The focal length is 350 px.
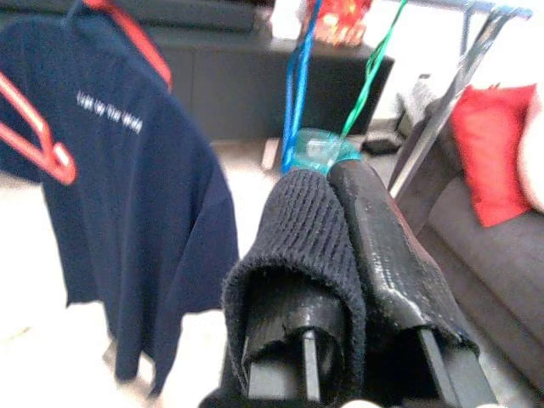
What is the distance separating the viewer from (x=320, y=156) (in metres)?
1.189

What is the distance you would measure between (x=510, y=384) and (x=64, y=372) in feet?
3.758

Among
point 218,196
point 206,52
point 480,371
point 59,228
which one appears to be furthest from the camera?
point 206,52

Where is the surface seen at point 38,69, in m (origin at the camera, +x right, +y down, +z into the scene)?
(-0.269, -0.145, 0.393)

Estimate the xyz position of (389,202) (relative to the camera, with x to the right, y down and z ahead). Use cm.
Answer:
(2.5, 0.1, 7.4)

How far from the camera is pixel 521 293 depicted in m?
0.839

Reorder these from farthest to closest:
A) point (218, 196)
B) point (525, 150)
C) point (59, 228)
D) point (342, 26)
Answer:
point (342, 26), point (525, 150), point (59, 228), point (218, 196)

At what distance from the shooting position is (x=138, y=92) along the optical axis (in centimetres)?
36.1

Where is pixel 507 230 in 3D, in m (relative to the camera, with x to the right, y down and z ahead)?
(0.587, 0.086, 0.867)

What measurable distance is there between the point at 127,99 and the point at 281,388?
373mm

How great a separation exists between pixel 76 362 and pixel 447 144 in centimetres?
109.3

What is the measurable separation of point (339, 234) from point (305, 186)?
1.3 centimetres

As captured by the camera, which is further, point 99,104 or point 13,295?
point 13,295

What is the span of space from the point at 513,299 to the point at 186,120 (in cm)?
91.6

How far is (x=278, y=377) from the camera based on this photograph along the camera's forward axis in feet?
0.212

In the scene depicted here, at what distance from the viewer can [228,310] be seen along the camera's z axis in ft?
0.221

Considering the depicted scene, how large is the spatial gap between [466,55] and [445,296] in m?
0.670

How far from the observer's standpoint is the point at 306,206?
0.217ft

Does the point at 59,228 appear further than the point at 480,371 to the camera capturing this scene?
Yes

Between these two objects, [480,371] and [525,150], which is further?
[525,150]

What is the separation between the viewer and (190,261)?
0.414 metres

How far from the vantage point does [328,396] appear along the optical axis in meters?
0.073

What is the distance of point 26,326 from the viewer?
831mm
